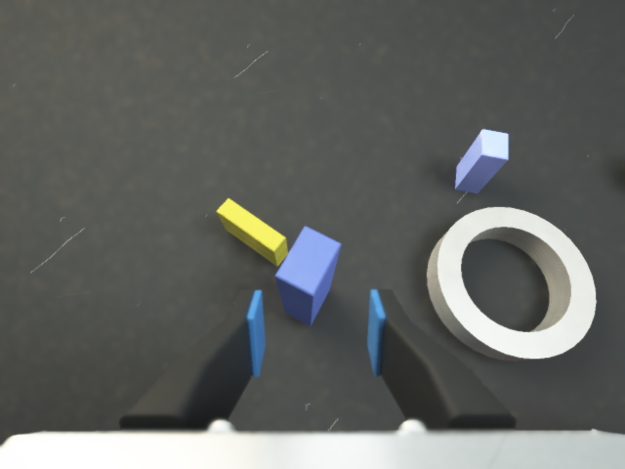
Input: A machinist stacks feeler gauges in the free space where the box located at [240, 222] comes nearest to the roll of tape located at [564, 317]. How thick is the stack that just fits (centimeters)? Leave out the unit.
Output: 10.8
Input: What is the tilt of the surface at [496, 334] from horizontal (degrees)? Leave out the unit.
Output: 0
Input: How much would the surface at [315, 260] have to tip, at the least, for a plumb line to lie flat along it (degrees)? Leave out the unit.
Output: 90
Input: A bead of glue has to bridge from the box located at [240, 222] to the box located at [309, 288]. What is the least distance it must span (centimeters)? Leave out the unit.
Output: 2.2
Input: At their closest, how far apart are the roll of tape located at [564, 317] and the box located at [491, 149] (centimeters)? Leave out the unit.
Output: 2.4
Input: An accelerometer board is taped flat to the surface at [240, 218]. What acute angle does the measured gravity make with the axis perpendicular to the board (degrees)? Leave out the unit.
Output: 0
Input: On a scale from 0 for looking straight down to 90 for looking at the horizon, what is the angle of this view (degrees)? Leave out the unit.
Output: 23
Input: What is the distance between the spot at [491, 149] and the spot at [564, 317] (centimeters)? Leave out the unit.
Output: 12.4
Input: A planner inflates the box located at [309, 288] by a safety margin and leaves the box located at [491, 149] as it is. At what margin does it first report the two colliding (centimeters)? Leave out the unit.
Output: 13.9
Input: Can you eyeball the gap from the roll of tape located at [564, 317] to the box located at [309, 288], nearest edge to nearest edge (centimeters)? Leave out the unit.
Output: 7.4
